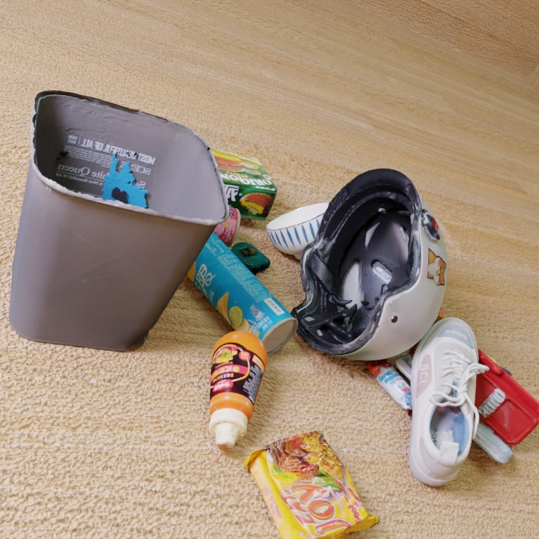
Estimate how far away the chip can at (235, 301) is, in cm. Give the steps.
Edges: (199, 253), (284, 344)
Actual size across the line of sight ≈ 16.5 cm
Size in the image = √((284 - 199)² + (344 - 253)²) = 125 px
Focal length ≈ 690 px
Depth = focal length × actual size / size in the image = 690 × 16.5 / 125 = 91.1 cm
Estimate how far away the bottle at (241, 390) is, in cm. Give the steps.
Edges: (250, 332), (220, 449)
Actual size across the line of sight ≈ 13.6 cm
Size in the image = √((250 - 220)² + (449 - 332)²) = 121 px
Depth = focal length × actual size / size in the image = 690 × 13.6 / 121 = 77.6 cm
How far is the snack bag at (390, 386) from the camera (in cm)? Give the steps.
Edges: (366, 363), (410, 410)
Actual size across the line of sight ≈ 8.9 cm
Size in the image = √((410 - 366)² + (410 - 363)²) = 64 px
Depth = focal length × actual size / size in the image = 690 × 8.9 / 64 = 96.0 cm
